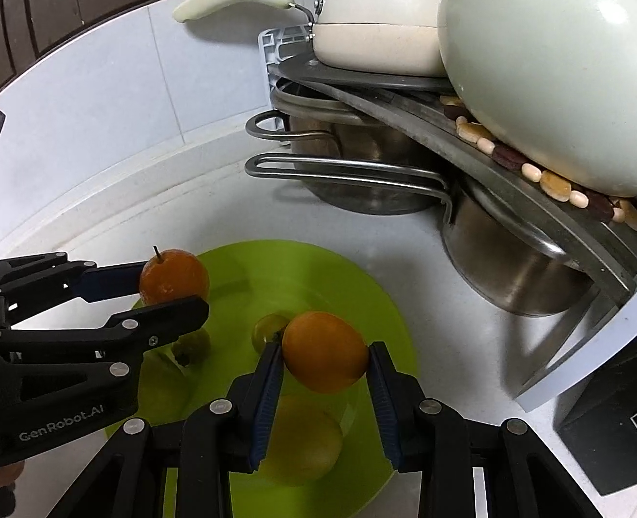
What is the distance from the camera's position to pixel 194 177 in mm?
367

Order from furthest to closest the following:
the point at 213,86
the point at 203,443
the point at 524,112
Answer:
the point at 213,86 > the point at 524,112 > the point at 203,443

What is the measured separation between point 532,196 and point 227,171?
1.155ft

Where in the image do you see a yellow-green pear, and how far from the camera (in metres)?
[303, 441], 0.116 metres

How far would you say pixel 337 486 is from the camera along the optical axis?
0.123 meters

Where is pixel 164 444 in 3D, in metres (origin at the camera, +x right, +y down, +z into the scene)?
(-0.042, 0.050, 0.062)

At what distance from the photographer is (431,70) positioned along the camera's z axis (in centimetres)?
17.4

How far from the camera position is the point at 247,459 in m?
0.062

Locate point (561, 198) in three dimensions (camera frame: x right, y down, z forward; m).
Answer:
(0.101, -0.027, 0.093)

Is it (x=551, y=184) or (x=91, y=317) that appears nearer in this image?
(x=551, y=184)

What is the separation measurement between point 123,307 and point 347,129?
0.251m

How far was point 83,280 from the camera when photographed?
0.120 m

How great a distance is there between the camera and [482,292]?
0.680 ft

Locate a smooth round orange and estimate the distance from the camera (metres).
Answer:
(324, 352), 0.106 metres

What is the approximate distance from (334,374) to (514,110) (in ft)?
0.418

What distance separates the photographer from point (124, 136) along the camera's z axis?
295mm

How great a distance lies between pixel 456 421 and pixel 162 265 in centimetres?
14.4

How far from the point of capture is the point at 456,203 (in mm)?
206

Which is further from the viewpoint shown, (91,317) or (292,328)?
(91,317)
